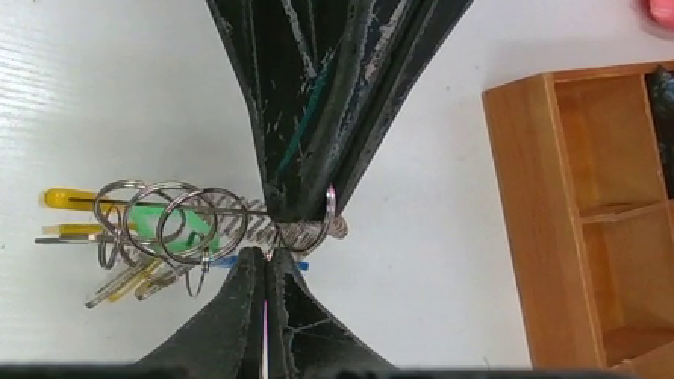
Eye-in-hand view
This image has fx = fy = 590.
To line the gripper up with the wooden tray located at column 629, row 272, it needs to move 23.9 cm right.
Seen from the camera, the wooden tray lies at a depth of 39.0 cm.
